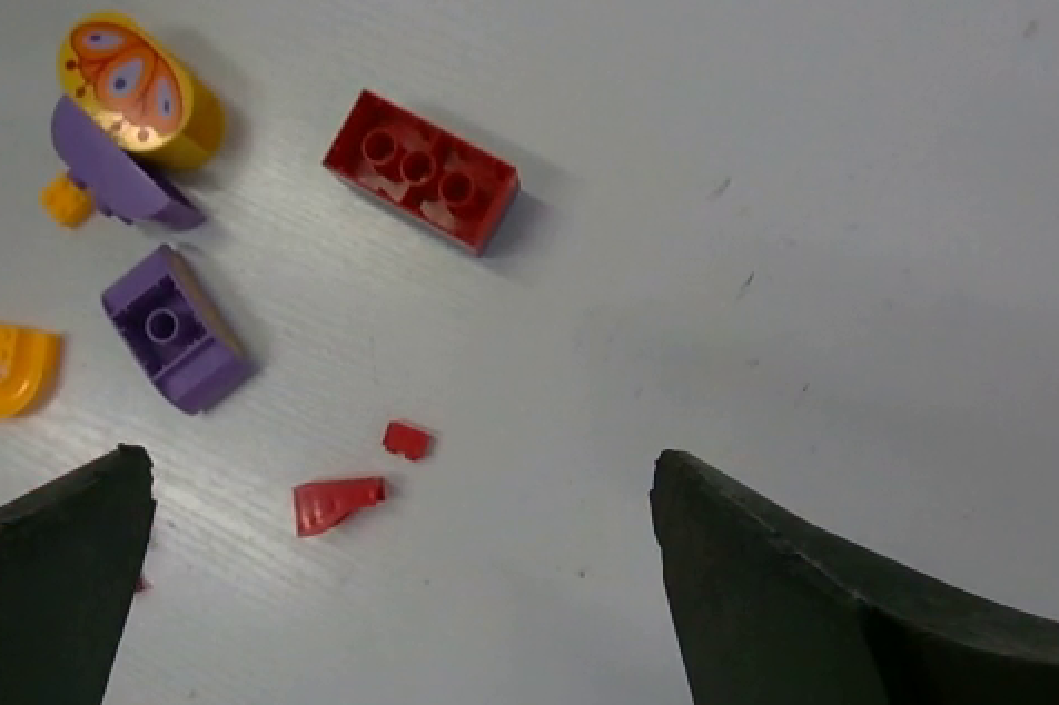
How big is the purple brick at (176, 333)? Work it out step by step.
True span ~ 6.0 cm
Opposite edges: (134, 268), (218, 399)
Span in pixels = sqrt((218 - 134)**2 + (399 - 268)**2) = 156 px
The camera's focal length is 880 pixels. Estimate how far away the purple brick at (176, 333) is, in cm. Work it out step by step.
Distance = focal length * true span / span in pixels = 880 * 6.0 / 156 = 33.8 cm
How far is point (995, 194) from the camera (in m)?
0.31
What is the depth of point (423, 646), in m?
0.33
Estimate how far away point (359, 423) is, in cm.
34.1
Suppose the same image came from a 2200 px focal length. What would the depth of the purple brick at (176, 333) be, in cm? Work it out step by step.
Distance = focal length * true span / span in pixels = 2200 * 6.0 / 156 = 84.6 cm
